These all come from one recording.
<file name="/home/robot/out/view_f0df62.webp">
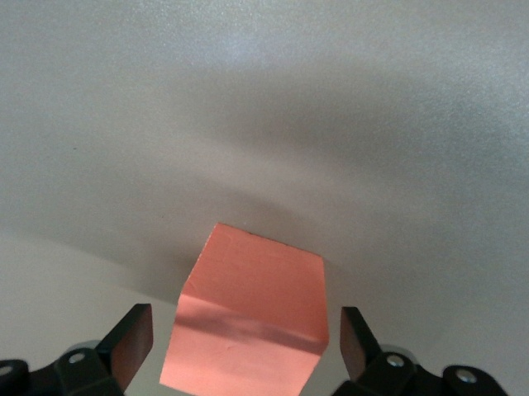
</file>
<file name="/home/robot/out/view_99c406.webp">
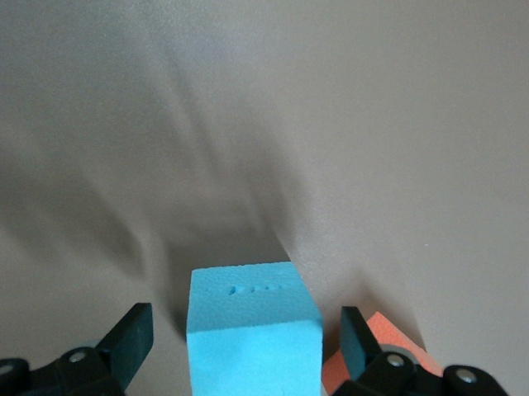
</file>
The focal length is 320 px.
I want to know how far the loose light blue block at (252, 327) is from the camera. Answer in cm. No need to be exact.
Roughly 13 cm
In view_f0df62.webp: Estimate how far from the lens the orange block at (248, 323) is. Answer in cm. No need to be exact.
Roughly 13 cm
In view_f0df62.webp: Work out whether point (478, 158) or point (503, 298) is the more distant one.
Point (503, 298)
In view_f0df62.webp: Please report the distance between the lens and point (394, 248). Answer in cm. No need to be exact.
Roughly 17 cm
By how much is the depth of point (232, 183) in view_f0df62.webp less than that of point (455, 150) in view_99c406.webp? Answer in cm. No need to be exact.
3 cm
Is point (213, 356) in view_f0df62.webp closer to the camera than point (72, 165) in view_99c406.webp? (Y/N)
Y
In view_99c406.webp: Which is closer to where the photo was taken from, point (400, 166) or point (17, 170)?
Point (17, 170)
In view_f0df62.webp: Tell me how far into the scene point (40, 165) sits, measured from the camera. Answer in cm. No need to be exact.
Roughly 17 cm
